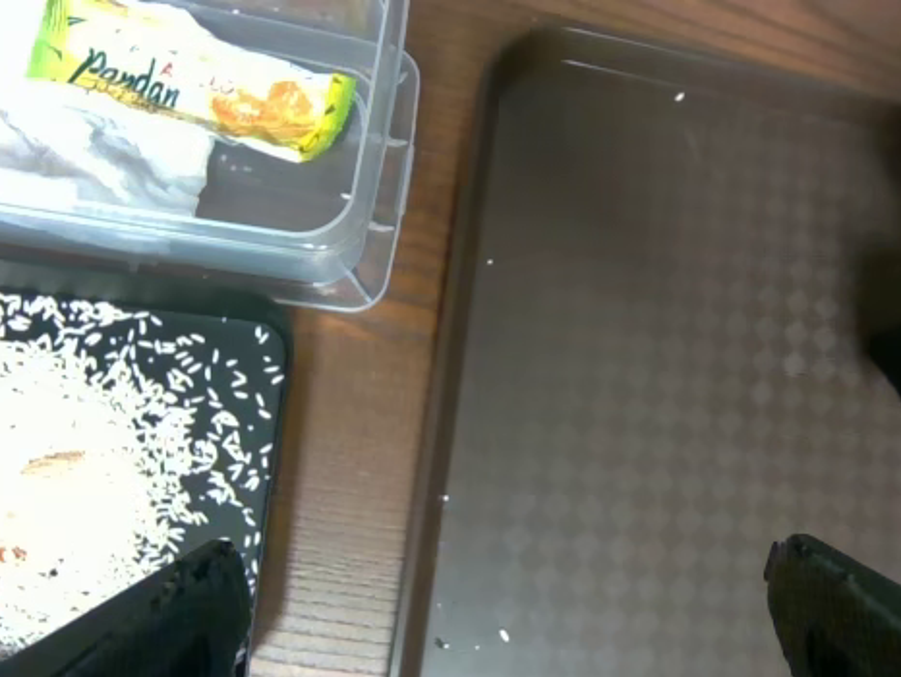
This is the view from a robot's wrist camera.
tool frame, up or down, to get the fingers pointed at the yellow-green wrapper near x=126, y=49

up

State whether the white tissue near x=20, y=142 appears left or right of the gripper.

left

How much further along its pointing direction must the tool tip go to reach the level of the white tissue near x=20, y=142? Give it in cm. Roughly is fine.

21 centimetres

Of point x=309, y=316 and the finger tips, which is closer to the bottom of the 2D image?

the finger tips

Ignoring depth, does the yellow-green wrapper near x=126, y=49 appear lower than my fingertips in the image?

no

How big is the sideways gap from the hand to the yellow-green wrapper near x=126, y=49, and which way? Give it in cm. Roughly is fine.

left by 17 centimetres

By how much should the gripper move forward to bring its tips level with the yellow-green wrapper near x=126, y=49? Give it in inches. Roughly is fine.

10 inches

